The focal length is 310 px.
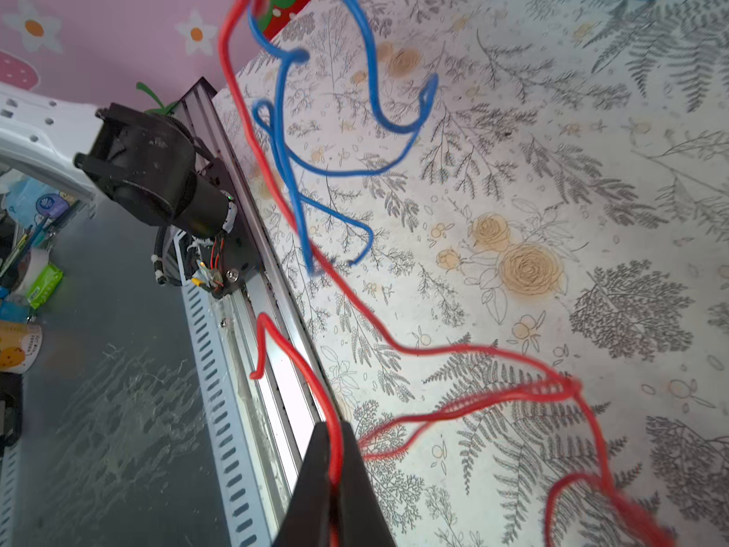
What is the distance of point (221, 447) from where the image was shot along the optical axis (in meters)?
0.28

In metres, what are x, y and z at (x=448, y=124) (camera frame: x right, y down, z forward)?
(0.080, -0.137, 0.306)

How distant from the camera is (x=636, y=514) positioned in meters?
0.19

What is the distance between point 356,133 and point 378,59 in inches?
3.94

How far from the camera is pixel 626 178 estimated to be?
0.24 m

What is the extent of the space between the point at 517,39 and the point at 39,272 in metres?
0.78

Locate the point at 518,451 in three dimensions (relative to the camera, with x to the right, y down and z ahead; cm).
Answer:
(9.8, 10.7, 21.2)

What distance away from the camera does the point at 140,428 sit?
1.066 ft

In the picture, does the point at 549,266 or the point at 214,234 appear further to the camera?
the point at 214,234

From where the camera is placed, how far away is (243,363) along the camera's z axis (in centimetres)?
30.3

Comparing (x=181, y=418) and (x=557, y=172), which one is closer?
(x=557, y=172)

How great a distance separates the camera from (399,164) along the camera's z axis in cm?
31.3

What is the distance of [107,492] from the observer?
0.32 metres

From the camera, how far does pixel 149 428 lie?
0.32m

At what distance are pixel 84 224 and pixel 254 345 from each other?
19.00 inches

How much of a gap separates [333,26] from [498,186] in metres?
0.34

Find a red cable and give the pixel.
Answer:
[422,351]

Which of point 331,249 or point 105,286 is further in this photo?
point 105,286

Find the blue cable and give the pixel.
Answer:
(346,173)
